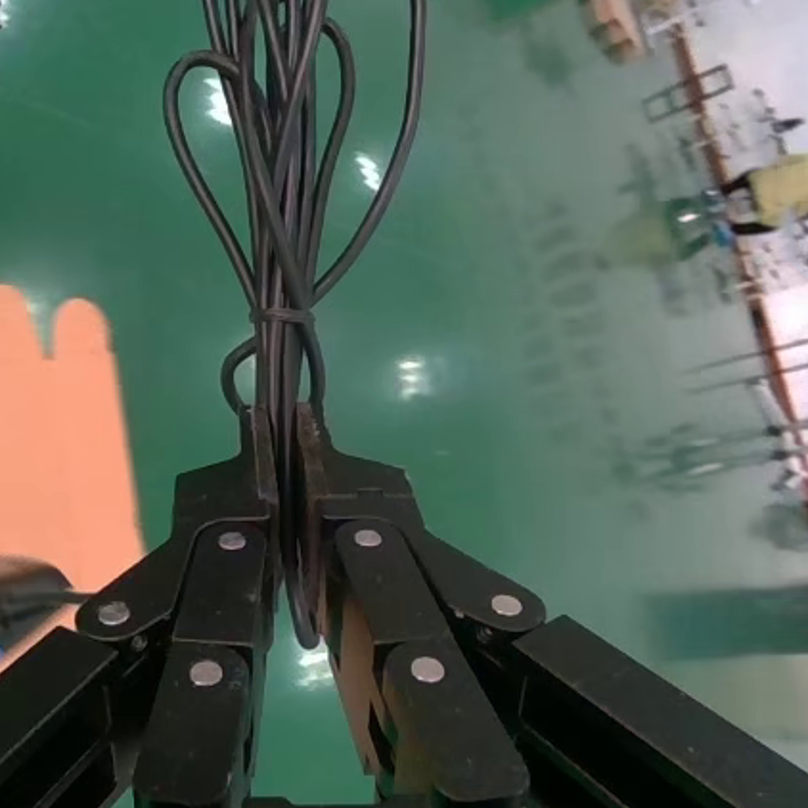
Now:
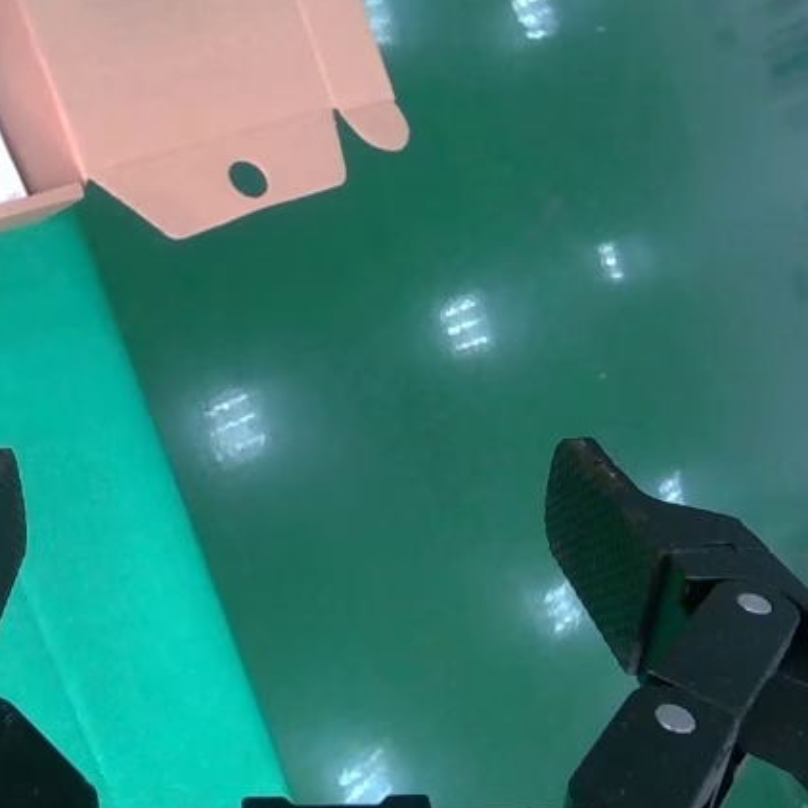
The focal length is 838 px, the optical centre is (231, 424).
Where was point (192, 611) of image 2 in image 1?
out of view
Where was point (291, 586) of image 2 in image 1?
out of view
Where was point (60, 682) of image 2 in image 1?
out of view
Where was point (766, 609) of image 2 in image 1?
on the gripper
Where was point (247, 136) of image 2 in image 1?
hidden
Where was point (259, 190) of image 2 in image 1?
hidden
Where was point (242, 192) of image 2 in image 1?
out of view
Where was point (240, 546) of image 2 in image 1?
out of view
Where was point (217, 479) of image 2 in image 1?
out of view
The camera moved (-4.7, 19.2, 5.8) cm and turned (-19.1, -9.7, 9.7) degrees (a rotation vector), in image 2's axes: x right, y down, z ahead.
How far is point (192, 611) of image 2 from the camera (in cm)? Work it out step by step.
In image 1: out of view, so can't triangulate
Depth: about 47.5 cm
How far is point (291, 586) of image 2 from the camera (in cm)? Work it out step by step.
In image 1: out of view, so can't triangulate
Depth: about 52.4 cm
